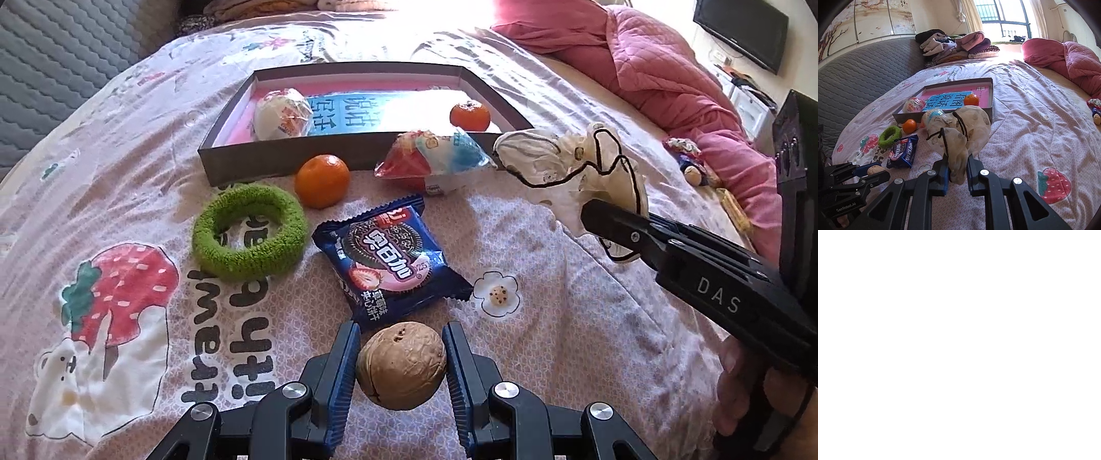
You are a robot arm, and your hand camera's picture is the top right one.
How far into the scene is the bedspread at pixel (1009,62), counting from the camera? 61 centimetres
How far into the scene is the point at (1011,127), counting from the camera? 19 centimetres
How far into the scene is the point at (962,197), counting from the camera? 12 centimetres
